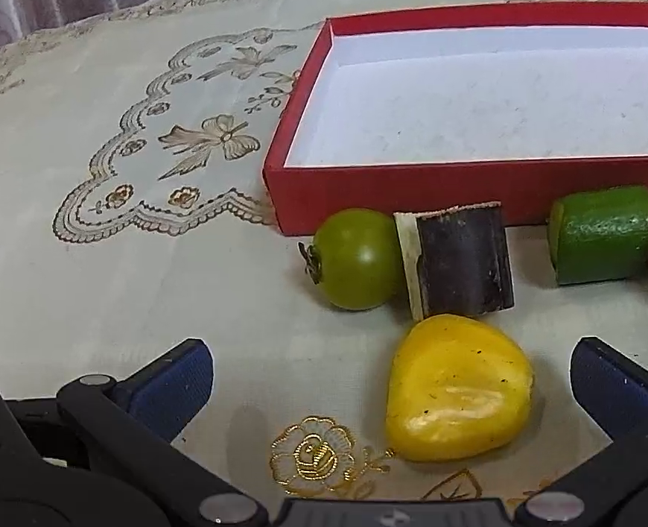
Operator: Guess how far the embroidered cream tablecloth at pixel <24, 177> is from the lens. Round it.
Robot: 34 cm.
